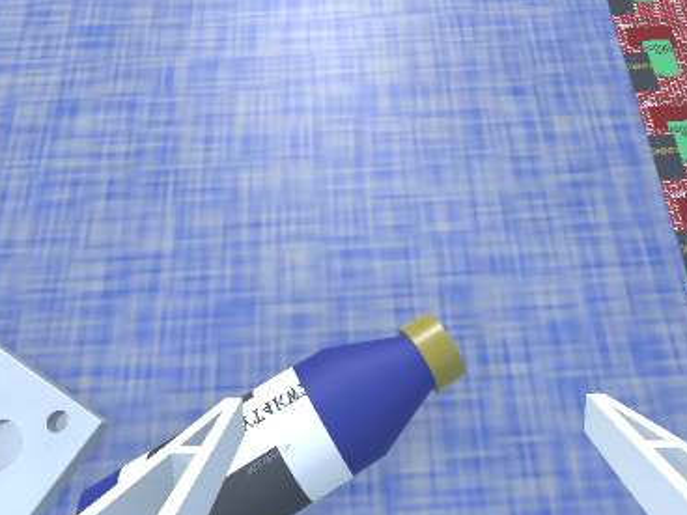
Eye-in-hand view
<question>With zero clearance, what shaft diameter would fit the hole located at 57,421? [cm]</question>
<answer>0.9</answer>
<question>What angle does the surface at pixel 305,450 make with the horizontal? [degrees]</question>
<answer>21</answer>
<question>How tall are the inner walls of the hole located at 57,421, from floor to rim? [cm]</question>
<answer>0.8</answer>
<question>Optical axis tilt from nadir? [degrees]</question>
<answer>22</answer>
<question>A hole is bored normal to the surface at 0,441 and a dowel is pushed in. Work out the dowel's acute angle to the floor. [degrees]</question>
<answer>90</answer>
